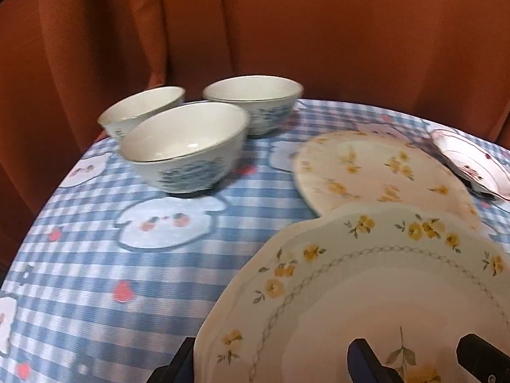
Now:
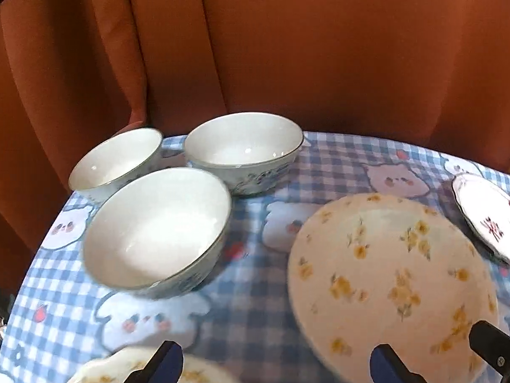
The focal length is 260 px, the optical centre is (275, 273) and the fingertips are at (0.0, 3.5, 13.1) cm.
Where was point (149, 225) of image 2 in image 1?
[173, 143]
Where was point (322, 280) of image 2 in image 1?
[322, 179]
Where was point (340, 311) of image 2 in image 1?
[338, 199]
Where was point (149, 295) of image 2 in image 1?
[171, 187]
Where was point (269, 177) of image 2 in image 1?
[275, 114]
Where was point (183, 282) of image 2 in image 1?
[204, 167]
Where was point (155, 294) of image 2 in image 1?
[178, 183]
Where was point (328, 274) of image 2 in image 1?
[327, 177]
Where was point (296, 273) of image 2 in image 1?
[300, 170]
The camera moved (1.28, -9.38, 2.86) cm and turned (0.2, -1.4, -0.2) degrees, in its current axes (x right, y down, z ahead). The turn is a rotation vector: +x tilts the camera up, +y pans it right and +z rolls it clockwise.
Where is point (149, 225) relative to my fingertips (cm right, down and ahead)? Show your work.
Same point in image 1: (173, 143)
Lens distortion: too large to triangulate
Estimated depth ~ 21.5 cm
Right of the camera ~ -11.6 cm
Down from the camera ~ -4.4 cm
Offset = (right, down, depth) - fingertips = (-11.6, -4.4, 21.5) - (0.0, 3.5, 13.1) = (-11.6, -7.9, 8.4) cm
Between the fingers? no
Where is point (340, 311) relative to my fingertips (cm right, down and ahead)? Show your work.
Same point in image 1: (338, 199)
Lens distortion: small
Corrected for the turn = (338, 199) rotated by (-0.2, 1.4, 0.2) degrees = (345, 200)
Parallax in y = 200 - 311 = -111 px
Pixels from centre = 200 - 273 = -73 px
Depth = (focal length * move down - pixels from centre * move ahead) / parallax = (260 * (-9.38) - (-73) * 2.86) / (-111) = (-2438.8 - (-208.78)) / (-111) = -2230.02 / (-111) = 20.1 cm
Right of the camera ~ 5.2 cm
Down from the camera ~ 3.0 cm
Offset = (right, down, depth) - fingertips = (5.2, 3.0, 20.1) - (0.0, 3.5, 13.1) = (5.2, -0.5, 7.0) cm
Between the fingers? no
